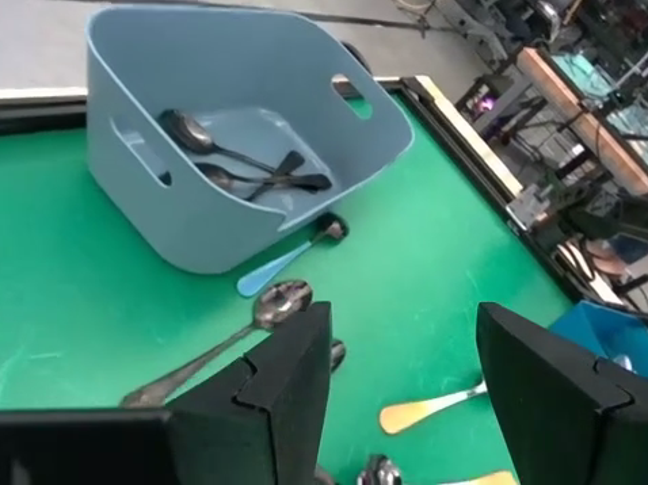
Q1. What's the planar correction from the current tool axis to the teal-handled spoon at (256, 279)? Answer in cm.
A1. The sideways and vertical offset from the gripper's axis to the teal-handled spoon at (256, 279) is 10.5 cm to the left and 10.2 cm down.

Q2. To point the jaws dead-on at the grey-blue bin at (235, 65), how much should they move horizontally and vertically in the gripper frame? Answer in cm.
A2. In the gripper's own frame, pointing the fingers straight at the grey-blue bin at (235, 65) calls for a shift of 14.0 cm to the left and 7.5 cm up.

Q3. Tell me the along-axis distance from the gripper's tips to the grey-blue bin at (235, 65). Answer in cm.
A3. Approx. 37.0 cm.

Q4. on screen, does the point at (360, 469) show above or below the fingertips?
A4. The point at (360, 469) appears below the fingertips in the image.

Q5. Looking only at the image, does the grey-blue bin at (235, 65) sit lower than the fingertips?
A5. No.

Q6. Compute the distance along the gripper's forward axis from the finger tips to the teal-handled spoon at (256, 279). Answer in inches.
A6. About 9.9 in along the axis.

